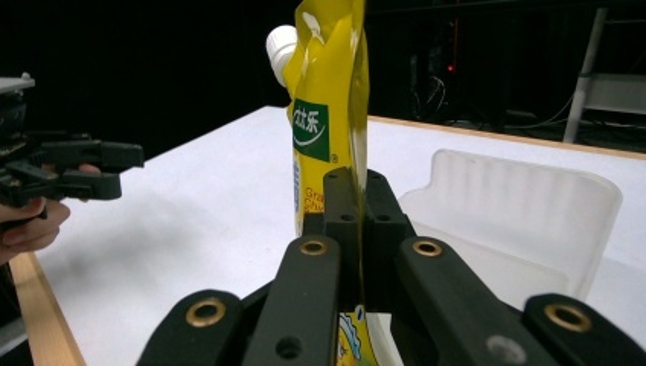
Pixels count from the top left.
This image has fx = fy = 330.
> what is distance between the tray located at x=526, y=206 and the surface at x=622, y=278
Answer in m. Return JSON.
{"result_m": 0.093}
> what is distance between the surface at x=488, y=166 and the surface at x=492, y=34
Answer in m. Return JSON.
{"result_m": 1.601}
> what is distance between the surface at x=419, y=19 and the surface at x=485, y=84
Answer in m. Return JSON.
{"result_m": 0.738}
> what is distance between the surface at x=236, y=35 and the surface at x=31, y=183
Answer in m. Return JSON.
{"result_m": 1.204}
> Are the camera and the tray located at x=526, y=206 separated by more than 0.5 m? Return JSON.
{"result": false}
